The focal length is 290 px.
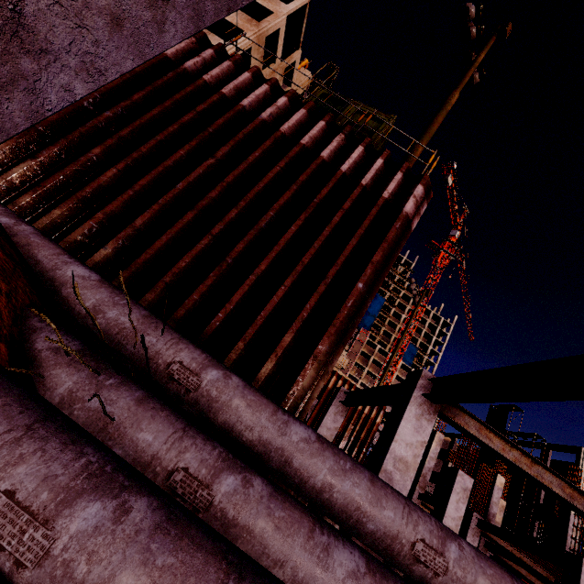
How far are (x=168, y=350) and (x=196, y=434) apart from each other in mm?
1055

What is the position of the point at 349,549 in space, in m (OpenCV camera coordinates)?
(0.52, 2.32, 2.63)

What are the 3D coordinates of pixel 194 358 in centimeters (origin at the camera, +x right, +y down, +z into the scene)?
(-114, 78, 345)

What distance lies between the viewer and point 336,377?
20664mm

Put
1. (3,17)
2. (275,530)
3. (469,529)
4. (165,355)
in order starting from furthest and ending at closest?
(469,529), (165,355), (275,530), (3,17)

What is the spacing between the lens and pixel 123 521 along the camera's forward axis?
1.58m

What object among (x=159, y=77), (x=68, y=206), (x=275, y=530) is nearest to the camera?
(x=275, y=530)

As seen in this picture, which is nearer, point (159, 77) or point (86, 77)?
point (86, 77)

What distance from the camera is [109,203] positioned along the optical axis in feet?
15.4

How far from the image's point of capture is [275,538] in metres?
2.44

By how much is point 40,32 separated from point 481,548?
91.4 ft

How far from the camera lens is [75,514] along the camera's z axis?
4.98 ft

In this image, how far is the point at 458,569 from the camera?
3.12 meters

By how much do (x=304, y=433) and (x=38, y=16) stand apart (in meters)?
3.74

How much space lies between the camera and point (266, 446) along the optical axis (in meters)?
3.22

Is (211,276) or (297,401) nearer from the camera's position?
(297,401)

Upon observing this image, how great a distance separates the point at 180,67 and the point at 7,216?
15.2 feet

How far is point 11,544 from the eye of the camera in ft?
4.67

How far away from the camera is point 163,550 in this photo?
1.57 m

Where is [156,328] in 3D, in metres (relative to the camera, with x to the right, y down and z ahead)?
(-1.62, 0.44, 3.49)

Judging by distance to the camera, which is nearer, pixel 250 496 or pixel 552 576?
pixel 250 496

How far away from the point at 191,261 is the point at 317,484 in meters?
3.49

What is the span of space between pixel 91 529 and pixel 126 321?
228cm
